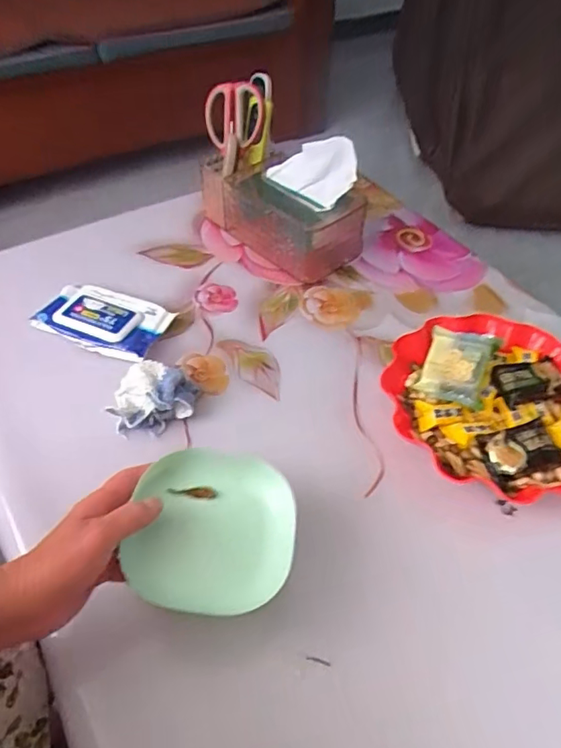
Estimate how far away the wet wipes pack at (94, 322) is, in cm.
63.9
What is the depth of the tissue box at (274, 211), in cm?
74.2
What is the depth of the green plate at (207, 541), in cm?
41.6
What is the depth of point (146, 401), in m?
0.53
